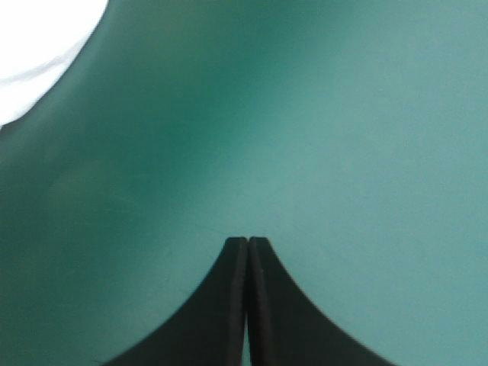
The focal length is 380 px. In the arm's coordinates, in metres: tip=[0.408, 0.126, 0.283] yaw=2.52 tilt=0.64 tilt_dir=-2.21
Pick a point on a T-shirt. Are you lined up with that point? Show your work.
T-shirt: pixel (34, 53)
Going straight down, the gripper lands at: (240, 268)
Error right in the image ≈ -0.189 m
Error up in the image ≈ 0.185 m
Image right, in the arm's axes = (cos(yaw), sin(yaw)) = (cos(2.52), sin(2.52)) = (-0.813, 0.582)
Image up, in the arm's axes = (-sin(yaw), cos(yaw)) = (-0.582, -0.813)
Move = error right × image right + error up × image up = -0.189 × (-0.813, 0.582) + 0.185 × (-0.582, -0.813) = (0.046, -0.260) m
New position = tip + move = (0.408, 0.126) + (0.046, -0.260) = (0.454, -0.134) m
Distance to move = √(0.046² + (-0.260)²) = 0.264 m
Lined up (within 0.02 m)? 0.264 ≥ 0.02, so no
